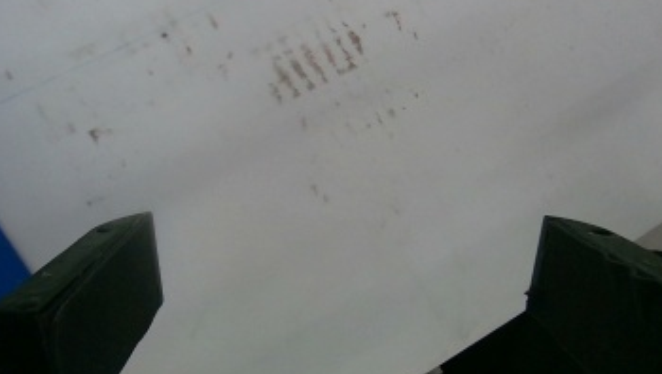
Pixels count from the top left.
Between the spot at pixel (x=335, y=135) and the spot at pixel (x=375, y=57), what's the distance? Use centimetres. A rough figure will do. 6cm
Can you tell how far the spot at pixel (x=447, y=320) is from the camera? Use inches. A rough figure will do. 12in
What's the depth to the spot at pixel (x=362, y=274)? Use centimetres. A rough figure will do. 29cm
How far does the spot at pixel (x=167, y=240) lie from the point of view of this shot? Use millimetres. 258mm
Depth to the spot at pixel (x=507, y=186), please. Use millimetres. 318mm
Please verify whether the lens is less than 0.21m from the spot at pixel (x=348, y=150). no
